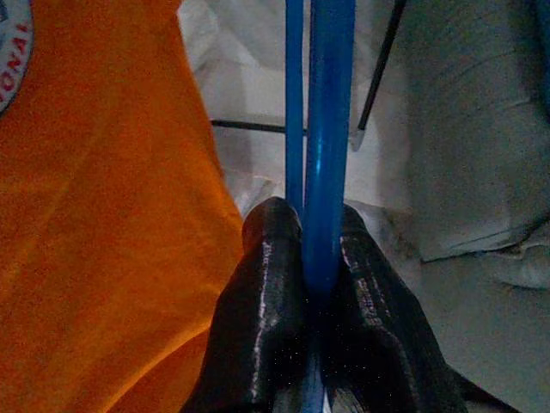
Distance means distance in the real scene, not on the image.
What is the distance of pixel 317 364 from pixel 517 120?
0.47m

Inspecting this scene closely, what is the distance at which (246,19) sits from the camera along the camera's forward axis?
1.01 metres

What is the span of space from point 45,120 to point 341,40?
0.20m

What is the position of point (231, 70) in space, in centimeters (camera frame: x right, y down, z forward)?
(-12.1, -36.5, 95.9)

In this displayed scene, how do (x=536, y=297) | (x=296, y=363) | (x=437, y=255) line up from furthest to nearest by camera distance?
(x=437, y=255) > (x=536, y=297) > (x=296, y=363)

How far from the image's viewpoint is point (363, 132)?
2.920ft

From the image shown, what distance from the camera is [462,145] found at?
1.599ft

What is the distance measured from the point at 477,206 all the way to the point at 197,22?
2.976 feet

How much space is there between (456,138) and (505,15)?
0.16 meters

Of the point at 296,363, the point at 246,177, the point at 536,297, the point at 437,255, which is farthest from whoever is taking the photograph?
the point at 246,177

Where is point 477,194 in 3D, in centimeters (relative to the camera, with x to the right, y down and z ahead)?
(26.8, -1.1, 46.0)

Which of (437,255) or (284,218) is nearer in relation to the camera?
(284,218)

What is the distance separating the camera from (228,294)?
0.06 meters

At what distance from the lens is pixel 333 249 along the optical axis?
6.5 cm

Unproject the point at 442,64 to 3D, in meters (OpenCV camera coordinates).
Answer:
(0.264, -0.219, 0.550)

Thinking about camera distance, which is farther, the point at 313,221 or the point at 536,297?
the point at 536,297

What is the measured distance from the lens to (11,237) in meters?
0.18

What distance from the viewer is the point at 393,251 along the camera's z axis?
811mm

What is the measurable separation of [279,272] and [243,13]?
1115 mm

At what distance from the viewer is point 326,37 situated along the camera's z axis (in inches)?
2.45

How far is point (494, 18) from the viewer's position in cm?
45.9

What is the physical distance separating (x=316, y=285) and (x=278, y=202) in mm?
26

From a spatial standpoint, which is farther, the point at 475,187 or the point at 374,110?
the point at 374,110
